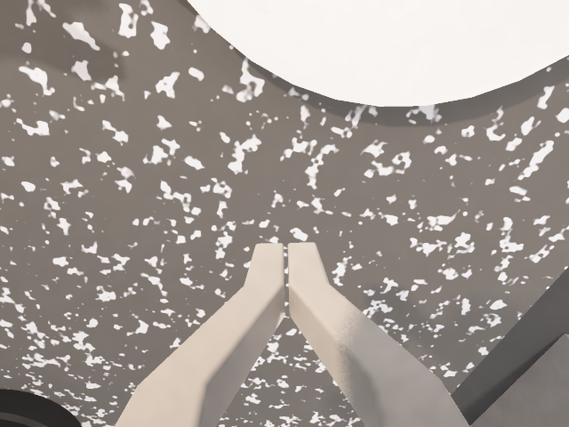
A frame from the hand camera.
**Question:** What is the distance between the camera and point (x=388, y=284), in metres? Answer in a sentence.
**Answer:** In this image, the depth of point (x=388, y=284) is roughly 0.238 metres.

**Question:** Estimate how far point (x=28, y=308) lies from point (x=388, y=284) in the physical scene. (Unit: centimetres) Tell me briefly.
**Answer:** Straight-line distance, point (x=388, y=284) to point (x=28, y=308): 21.8 centimetres.

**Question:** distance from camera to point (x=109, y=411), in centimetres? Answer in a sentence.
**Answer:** From the lens, point (x=109, y=411) is about 30.4 centimetres away.

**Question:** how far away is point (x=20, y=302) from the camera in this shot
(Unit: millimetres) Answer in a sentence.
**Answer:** Along the camera's viewing axis, point (x=20, y=302) is 249 millimetres out.

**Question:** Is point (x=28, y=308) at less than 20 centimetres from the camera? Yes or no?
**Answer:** No

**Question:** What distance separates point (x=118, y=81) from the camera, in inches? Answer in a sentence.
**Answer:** Point (x=118, y=81) lies at roughly 7.1 inches from the camera.

